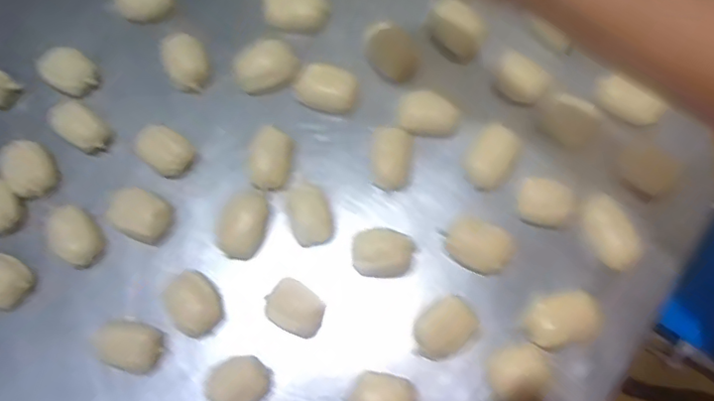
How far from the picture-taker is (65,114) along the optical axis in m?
0.593

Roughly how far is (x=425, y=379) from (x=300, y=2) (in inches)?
14.74

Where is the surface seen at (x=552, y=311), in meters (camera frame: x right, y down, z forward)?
(0.181, 0.102, 0.525)

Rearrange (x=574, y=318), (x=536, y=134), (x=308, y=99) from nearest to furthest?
(x=574, y=318) → (x=536, y=134) → (x=308, y=99)

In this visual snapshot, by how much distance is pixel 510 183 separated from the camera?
56.8 centimetres

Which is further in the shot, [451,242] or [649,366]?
[649,366]

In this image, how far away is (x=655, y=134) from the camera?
55.8 centimetres

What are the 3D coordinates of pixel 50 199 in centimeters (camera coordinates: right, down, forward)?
(-31.1, -0.2, 57.7)

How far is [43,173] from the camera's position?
574 mm

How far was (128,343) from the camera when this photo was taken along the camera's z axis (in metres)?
0.476

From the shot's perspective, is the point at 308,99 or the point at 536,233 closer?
the point at 536,233

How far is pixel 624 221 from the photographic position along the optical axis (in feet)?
1.725

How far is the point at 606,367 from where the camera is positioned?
1.714 ft

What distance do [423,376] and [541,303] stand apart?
12.9 centimetres

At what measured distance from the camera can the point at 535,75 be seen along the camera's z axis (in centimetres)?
57.5

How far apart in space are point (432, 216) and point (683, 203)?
245mm

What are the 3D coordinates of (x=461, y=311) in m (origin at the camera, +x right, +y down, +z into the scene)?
(0.096, 0.101, 0.520)

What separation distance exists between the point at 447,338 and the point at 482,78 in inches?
10.66

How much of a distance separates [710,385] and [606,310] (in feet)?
0.579

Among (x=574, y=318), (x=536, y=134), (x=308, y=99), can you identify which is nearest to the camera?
(x=574, y=318)

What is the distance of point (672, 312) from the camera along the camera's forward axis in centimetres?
62.1

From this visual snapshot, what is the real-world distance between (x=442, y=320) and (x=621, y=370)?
170 mm
